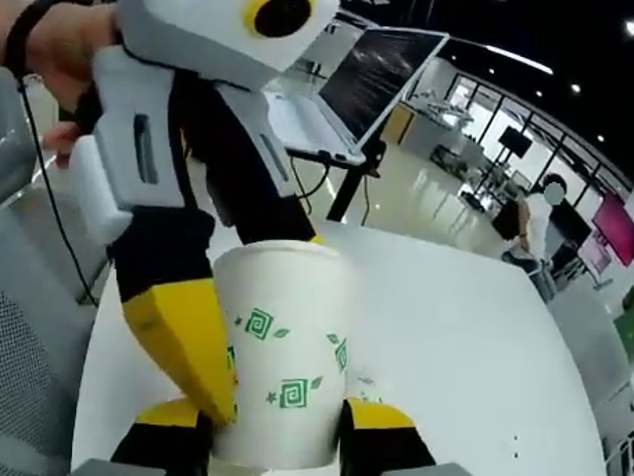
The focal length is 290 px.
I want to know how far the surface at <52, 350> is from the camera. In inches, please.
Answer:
Approximately 6.9 inches.
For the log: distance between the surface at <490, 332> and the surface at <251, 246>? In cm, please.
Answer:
Somewhere around 60.4 centimeters.
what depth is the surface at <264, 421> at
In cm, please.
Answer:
About 7.9 centimeters from the camera.
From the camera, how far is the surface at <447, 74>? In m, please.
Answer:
Roughly 5.109 meters from the viewpoint.
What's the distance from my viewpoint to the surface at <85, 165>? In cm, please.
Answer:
I'd estimate 5.6 centimeters.
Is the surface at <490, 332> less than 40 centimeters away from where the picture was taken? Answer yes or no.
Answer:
no
